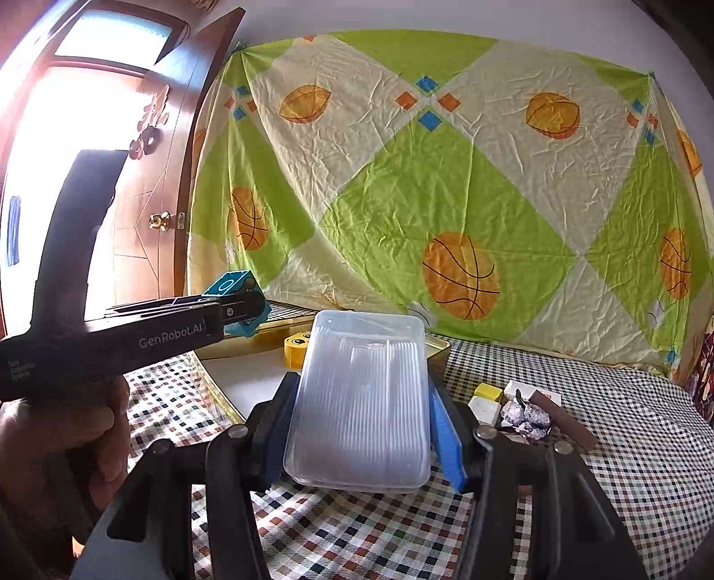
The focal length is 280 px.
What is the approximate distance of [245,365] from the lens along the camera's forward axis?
0.318 metres

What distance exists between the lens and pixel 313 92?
507 mm

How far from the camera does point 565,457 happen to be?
0.053 meters

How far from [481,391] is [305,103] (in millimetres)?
690

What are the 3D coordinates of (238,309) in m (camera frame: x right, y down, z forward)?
(-0.078, 0.002, 0.163)

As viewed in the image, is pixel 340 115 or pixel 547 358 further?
pixel 340 115

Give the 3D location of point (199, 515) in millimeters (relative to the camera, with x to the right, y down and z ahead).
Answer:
(-104, 134, 116)

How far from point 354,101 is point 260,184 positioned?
30.2cm

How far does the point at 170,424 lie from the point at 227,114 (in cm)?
81.9

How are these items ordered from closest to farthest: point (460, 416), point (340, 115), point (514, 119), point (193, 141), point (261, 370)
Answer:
1. point (460, 416)
2. point (261, 370)
3. point (514, 119)
4. point (340, 115)
5. point (193, 141)

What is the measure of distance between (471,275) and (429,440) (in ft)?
1.445

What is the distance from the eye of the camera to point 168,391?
9.32 inches

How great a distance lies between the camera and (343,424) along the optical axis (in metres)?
0.094

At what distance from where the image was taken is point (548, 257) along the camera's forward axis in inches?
16.44

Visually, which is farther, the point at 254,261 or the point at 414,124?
the point at 254,261

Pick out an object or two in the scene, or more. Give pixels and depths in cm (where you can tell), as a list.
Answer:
- clear plastic box (359, 402)
- brown bar (565, 420): 20.7 cm
- crumpled foil wrapper (525, 420): 21.1 cm

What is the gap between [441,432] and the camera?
0.085 metres

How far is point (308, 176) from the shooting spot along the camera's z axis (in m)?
0.551
